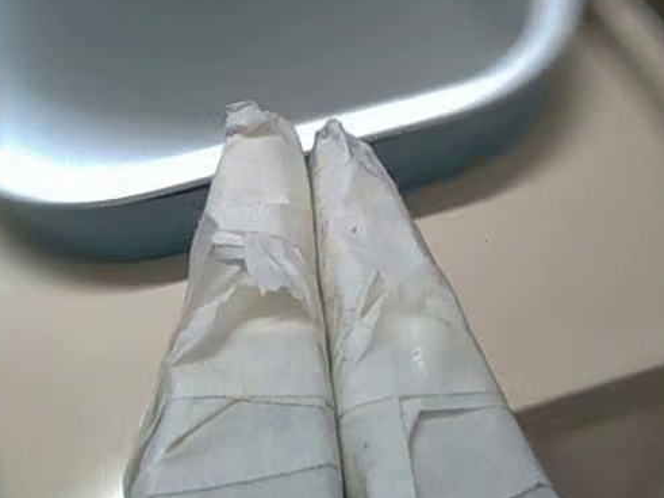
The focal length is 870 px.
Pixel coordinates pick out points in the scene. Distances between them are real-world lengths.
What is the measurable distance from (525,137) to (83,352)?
25.7 centimetres

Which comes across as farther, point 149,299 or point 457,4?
point 457,4

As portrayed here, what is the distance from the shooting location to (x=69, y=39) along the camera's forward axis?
521 millimetres

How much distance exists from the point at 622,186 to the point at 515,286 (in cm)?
8.2

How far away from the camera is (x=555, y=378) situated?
1.321 ft

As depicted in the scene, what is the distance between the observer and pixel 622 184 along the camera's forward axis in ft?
1.50

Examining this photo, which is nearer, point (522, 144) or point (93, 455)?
point (93, 455)

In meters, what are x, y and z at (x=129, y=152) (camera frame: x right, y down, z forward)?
(-0.114, -0.053, 0.470)

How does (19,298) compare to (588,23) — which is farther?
(588,23)

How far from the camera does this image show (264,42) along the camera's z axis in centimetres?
51.4

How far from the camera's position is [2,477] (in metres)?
0.38

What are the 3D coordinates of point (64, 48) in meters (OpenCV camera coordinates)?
(-0.167, -0.124, 0.519)

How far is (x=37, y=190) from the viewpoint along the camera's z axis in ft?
1.30

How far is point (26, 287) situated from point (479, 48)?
0.920ft

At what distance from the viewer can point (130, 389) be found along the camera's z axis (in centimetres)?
40.3

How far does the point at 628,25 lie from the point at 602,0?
2.1 cm

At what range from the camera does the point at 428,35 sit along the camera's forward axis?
0.51 metres

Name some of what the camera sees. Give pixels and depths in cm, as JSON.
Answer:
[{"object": "blue-grey tray", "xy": [37, 191], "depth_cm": 39.6}]
